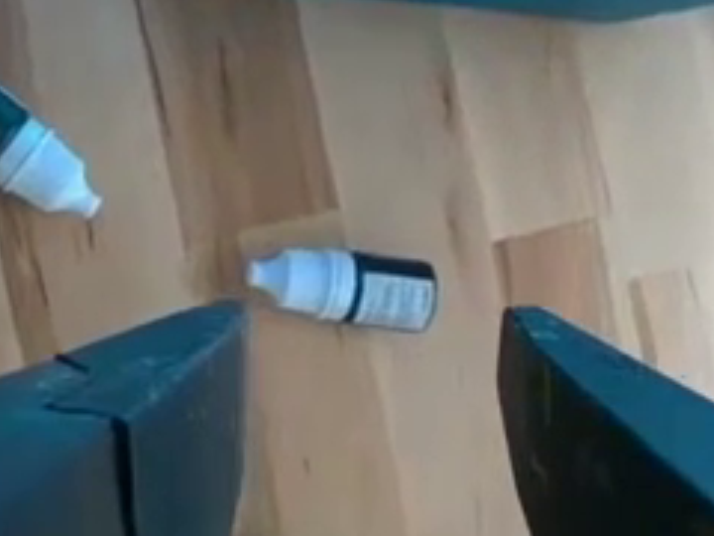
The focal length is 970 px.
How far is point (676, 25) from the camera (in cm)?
31.2
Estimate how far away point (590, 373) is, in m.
0.086
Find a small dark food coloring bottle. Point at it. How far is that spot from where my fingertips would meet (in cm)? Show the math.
Where the fingertips would meet: pixel (391, 343), depth ≈ 10.9 cm
Small dark food coloring bottle: pixel (340, 284), depth ≈ 24.2 cm
Ahead = object depth - fingertip depth = 24.2 - 10.9 = 13.3 cm
Right of the fingertips ≈ 0.0 cm
Down from the fingertips ≈ 0.8 cm
Straight-line distance = √(ahead² + right² + down²) = √(13.3² + 0.0² + 0.8²) = 13.3 cm
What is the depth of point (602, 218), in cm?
29.4
